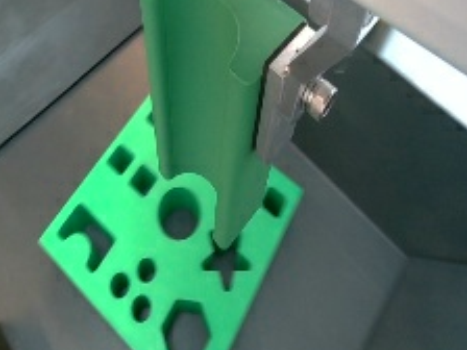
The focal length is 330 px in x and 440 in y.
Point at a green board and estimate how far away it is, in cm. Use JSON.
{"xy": [115, 240], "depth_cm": 38.2}
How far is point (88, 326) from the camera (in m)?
0.390
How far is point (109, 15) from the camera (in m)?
0.552
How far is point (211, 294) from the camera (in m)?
0.359
